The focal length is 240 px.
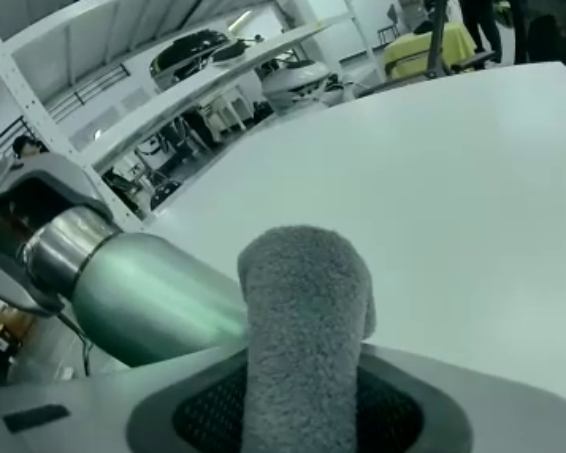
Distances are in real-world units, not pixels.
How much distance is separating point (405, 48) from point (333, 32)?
3745 millimetres

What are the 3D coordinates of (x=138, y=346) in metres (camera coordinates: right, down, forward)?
(-0.078, 0.064, 0.112)

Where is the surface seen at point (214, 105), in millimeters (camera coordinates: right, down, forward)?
(-1219, -2124, 3893)

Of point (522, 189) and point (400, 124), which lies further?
point (400, 124)

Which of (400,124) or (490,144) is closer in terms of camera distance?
(490,144)

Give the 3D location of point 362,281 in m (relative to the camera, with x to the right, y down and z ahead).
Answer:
(0.027, 0.019, 0.079)

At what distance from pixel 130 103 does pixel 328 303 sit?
7.134 meters

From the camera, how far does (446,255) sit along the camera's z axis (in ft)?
0.436

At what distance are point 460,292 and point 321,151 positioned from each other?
29.8cm

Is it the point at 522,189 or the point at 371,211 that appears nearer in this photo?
the point at 522,189

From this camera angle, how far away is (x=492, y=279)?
0.344 ft

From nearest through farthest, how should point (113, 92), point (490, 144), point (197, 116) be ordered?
point (490, 144)
point (197, 116)
point (113, 92)

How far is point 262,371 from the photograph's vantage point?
2.56 inches

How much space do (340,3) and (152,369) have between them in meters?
5.866

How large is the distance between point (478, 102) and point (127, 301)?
402mm

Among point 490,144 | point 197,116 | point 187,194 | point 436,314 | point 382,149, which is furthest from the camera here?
point 197,116

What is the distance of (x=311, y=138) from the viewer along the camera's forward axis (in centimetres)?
42.8

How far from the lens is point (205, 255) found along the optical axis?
0.311 m

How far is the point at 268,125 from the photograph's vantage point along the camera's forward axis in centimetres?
139.1

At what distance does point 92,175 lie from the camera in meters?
0.573

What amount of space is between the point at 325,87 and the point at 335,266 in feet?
4.743

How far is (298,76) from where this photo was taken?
1232mm

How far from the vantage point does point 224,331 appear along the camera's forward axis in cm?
12.0
